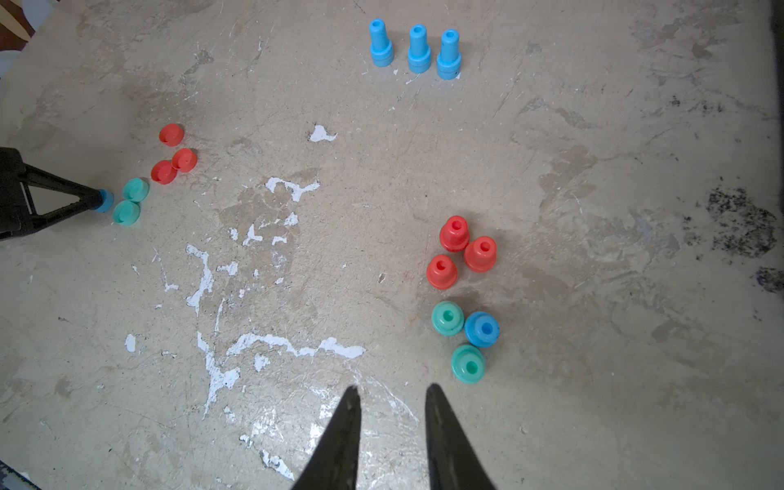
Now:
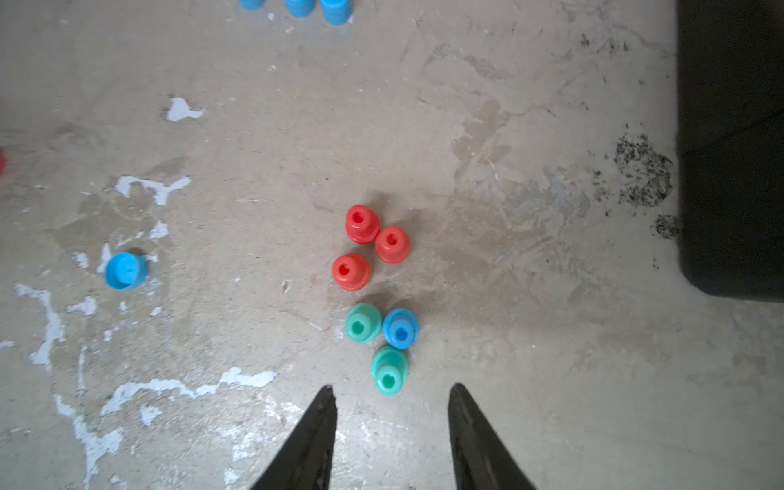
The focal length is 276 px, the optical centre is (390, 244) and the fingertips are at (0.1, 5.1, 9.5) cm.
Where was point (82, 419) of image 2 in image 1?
[212, 355]
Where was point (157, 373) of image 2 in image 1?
[272, 330]
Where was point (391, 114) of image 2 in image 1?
[486, 149]
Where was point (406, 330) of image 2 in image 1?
[491, 325]
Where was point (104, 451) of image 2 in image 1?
[223, 384]
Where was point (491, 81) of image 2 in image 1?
[580, 130]
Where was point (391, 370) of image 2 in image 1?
[477, 359]
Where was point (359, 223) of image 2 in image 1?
[457, 231]
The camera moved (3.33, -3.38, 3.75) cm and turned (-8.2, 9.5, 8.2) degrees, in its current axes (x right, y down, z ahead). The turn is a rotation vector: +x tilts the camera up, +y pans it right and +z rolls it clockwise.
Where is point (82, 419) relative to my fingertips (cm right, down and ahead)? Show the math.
In image 1: (212, 355)
Lens distortion: small
Without the rotation = (212, 355) rotated by (8.2, -9.5, -8.2) degrees = (169, 351)
Shift in x = 169 - 82 = 87 px
Pixels from centre = 169 - 390 = -221 px
Depth = (focal length × move right - pixels from centre × move ahead) / shift = (276 × 3.33 - (-221) × 3.75) / 87 = (919.08 - (-828.75)) / 87 = 1747.83 / 87 = 20.1 cm
Right of the camera ≈ -22.5 cm
Down from the camera ≈ 11.9 cm
From the fingertips = (right, down, depth) - fingertips = (-22.5, 11.9, 20.1) - (0.1, 5.1, 9.5) = (-22.6, 6.8, 10.6) cm
Between the fingers? no
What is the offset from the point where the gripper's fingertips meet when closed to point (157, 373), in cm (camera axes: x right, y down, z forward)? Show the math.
In image 1: (272, 330)
Lens distortion: small
Without the rotation = (272, 330) rotated by (8.2, -9.5, -8.2) degrees = (231, 313)
Shift in x = 231 - 157 = 74 px
Pixels from centre = 231 - 390 = -159 px
Depth = (focal length × move right - pixels from centre × move ahead) / shift = (276 × 3.33 - (-159) × 3.75) / 74 = (919.08 - (-596.25)) / 74 = 1515.33 / 74 = 20.5 cm
Right of the camera ≈ -17.3 cm
Down from the camera ≈ 9.0 cm
From the fingertips = (right, down, depth) - fingertips = (-17.3, 9.0, 20.5) - (0.1, 5.1, 9.5) = (-17.4, 3.9, 11.0) cm
Between the fingers? no
